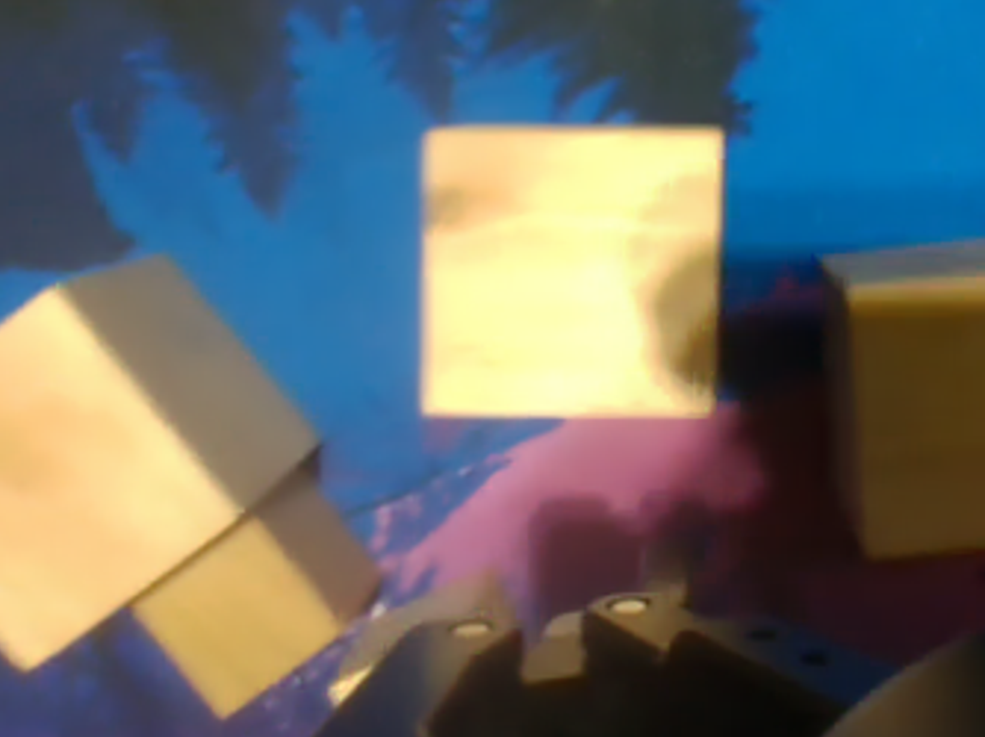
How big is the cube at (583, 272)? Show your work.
Actual size ≈ 5.0 cm
Edges: (423, 272), (718, 272)
Size in the image = 718 - 423 = 295 px
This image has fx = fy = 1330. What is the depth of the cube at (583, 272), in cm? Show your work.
Distance = focal length * actual size / size in the image = 1330 * 5.0 / 295 = 22.5 cm
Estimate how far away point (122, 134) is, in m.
0.270
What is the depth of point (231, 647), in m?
0.251
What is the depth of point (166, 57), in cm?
26.8
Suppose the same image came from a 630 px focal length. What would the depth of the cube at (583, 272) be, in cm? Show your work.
Distance = focal length * actual size / size in the image = 630 * 5.0 / 295 = 10.7 cm
